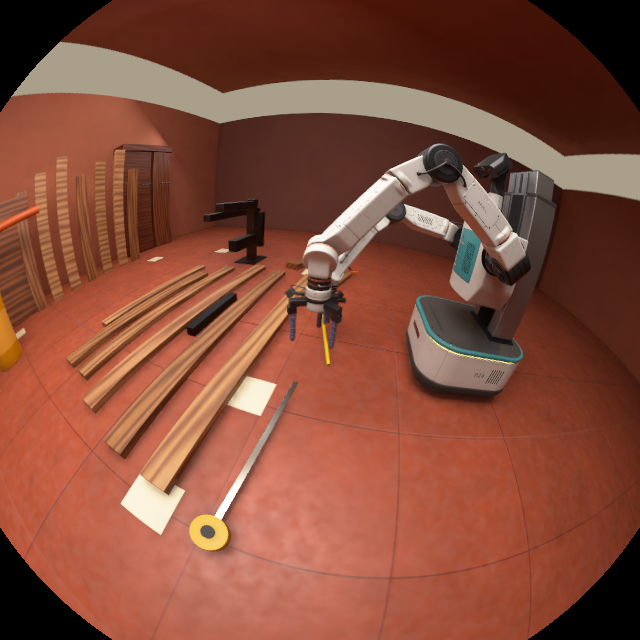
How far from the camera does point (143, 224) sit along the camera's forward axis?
7.649 ft

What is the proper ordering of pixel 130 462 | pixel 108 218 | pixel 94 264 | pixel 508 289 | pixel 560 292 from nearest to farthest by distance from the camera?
pixel 130 462
pixel 508 289
pixel 94 264
pixel 108 218
pixel 560 292

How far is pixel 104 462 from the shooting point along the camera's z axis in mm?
392

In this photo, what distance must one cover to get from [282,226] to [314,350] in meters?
3.683

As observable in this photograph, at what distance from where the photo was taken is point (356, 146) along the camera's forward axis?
3127 mm

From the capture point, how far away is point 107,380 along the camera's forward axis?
0.636 metres

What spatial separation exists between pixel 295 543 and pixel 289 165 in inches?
181.78

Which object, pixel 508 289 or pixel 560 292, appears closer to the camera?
pixel 508 289

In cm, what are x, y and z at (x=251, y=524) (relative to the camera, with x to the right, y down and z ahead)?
(-17.0, 50.8, 39.3)

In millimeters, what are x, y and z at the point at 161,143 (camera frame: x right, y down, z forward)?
(-2448, -2726, 2188)

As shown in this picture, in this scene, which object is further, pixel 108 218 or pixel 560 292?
pixel 560 292

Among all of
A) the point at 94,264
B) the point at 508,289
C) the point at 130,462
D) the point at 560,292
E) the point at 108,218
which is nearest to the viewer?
the point at 130,462

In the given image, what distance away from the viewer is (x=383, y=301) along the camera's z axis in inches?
63.53

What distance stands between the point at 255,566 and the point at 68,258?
2.727 meters

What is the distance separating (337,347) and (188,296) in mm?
1037

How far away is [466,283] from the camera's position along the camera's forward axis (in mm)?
735

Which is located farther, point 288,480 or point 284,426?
point 284,426

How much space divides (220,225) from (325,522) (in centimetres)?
512.3

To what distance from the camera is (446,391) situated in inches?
31.36

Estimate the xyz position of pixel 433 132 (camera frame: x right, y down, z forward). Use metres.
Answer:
(1.950, -3.221, 2.671)

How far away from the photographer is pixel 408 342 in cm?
103.6

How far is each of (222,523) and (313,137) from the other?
465.4 centimetres

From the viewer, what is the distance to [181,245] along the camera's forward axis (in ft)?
9.040
